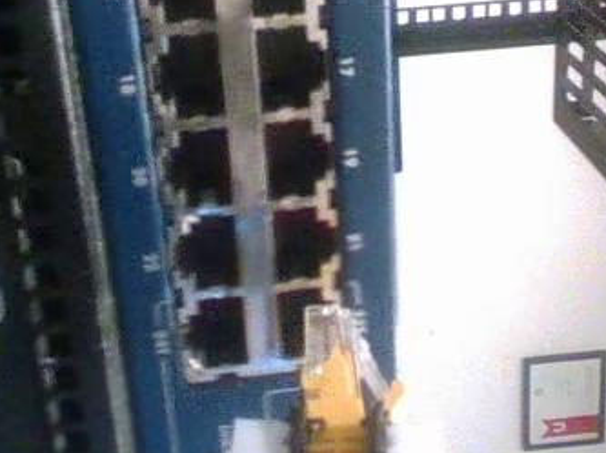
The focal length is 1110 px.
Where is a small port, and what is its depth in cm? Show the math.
Position in the image: (292, 68)
Opposite edges: (288, 30), (295, 106)
Span in pixels = √((295 − 288)² + (106 − 30)²) = 76 px
Physical span ≈ 1.1 cm
Depth = focal length × physical span ÷ span in pixels = 1110 × 1.1 ÷ 76 = 16.1 cm
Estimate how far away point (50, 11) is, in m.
0.141
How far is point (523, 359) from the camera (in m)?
3.408
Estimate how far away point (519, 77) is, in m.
2.879
